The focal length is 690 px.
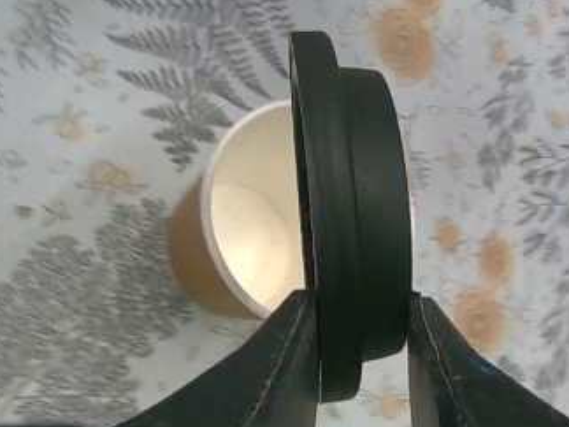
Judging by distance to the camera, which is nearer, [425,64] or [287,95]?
[287,95]

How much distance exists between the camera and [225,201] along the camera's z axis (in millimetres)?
339

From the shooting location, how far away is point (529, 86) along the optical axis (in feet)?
1.485

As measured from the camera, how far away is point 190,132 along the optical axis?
1.117 feet

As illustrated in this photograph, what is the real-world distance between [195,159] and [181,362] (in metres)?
0.096

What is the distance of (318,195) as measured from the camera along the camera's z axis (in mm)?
127

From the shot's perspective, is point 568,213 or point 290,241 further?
point 568,213

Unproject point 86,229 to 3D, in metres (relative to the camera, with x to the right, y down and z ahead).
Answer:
(-0.085, 0.007, 0.311)

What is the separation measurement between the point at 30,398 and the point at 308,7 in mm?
240

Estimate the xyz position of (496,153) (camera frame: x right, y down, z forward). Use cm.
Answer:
(13.4, -3.8, 42.6)

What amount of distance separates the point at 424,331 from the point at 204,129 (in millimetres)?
244

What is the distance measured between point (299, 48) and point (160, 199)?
0.193 metres

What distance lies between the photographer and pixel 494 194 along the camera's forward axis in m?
0.420

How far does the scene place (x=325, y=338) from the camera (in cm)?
13.3

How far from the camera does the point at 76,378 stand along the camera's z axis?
0.297m

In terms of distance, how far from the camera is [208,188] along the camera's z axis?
239 millimetres

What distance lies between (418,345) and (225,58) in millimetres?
267

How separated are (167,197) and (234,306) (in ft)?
0.204

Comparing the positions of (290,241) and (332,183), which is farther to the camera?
(290,241)

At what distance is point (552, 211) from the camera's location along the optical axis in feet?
1.442

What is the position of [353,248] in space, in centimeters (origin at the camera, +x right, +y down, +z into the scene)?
(1.3, 0.7, 12.8)

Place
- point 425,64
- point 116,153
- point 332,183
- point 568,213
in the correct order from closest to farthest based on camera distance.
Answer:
point 332,183, point 116,153, point 425,64, point 568,213

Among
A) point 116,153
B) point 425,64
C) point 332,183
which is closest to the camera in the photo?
point 332,183
